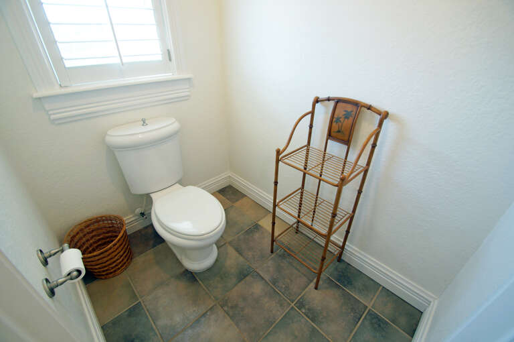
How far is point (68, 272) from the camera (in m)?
0.738
